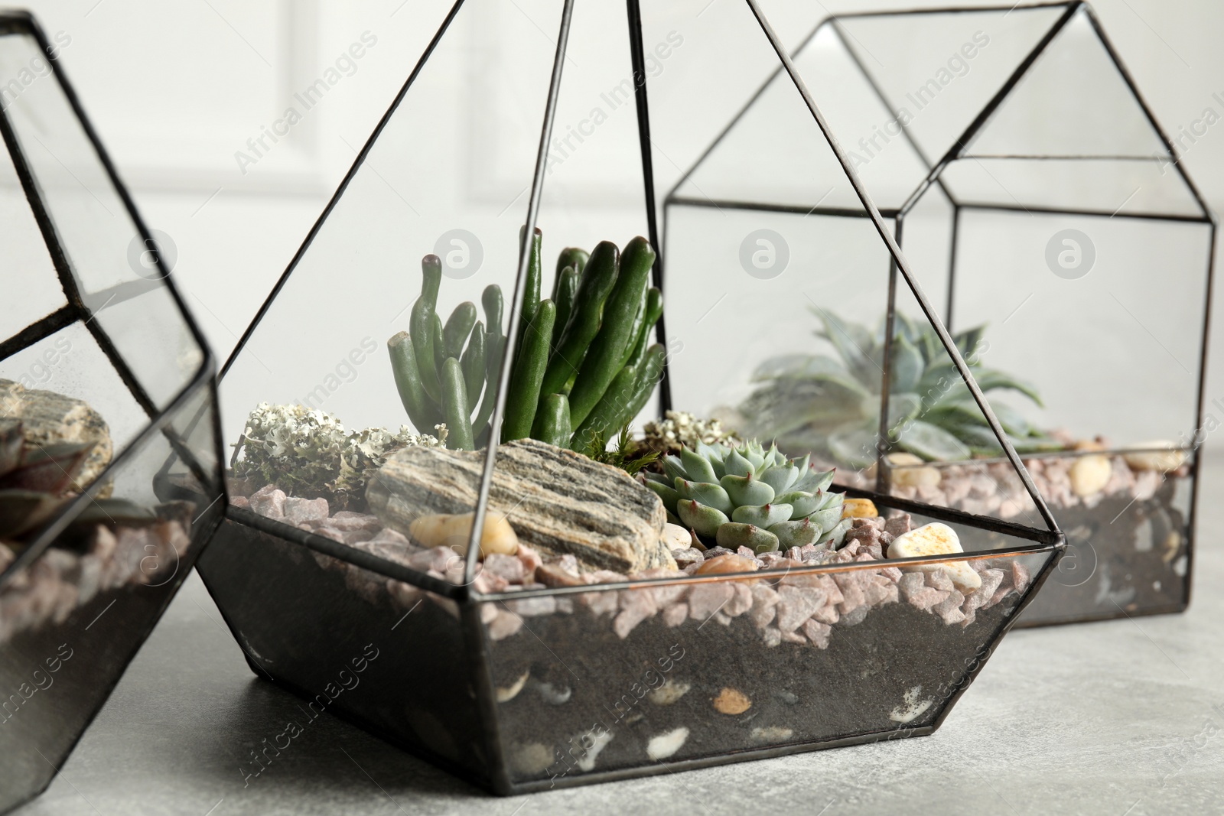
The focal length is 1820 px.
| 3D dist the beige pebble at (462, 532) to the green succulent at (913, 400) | 10 in |
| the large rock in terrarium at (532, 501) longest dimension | 3 in |
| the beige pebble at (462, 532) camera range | 18 in |
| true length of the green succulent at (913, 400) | 4 in |
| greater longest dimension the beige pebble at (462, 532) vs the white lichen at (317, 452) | The white lichen |
